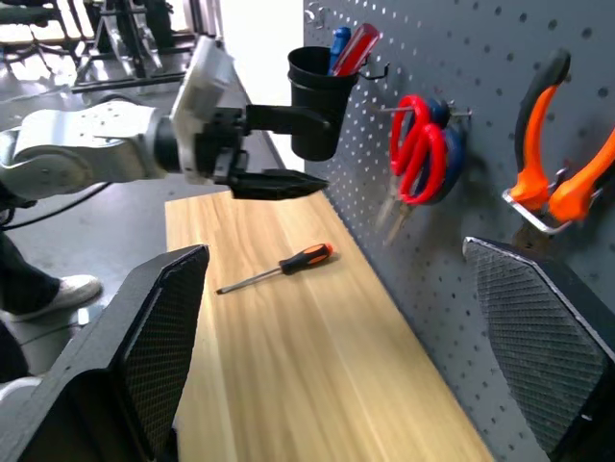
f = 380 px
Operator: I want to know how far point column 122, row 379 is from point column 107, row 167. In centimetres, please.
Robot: ~32.6 centimetres
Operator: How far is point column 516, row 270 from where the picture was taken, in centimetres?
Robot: ~8.1 centimetres
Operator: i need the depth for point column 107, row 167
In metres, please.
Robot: ~0.338 metres
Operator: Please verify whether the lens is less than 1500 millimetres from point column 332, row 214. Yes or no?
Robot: yes
